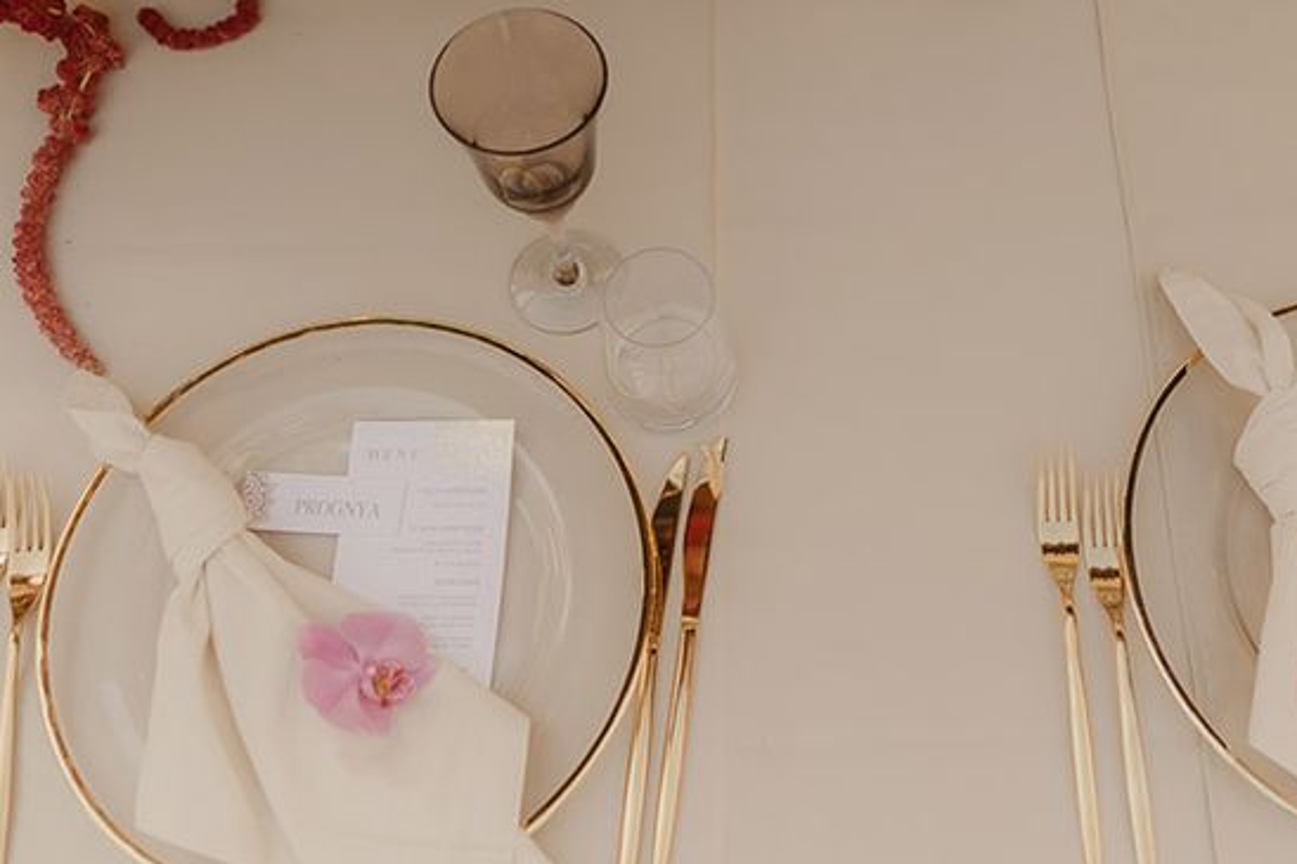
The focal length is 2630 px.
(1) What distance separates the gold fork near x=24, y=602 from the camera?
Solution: 135 cm
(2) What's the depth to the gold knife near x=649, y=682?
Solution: 129 cm
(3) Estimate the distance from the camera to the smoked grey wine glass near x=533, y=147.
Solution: 134 cm
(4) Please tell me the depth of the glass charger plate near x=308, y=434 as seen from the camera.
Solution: 138 cm
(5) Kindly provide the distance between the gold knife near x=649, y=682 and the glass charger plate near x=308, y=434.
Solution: 22 cm
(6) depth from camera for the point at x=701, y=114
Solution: 148 cm
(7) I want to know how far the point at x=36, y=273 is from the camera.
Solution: 145 cm
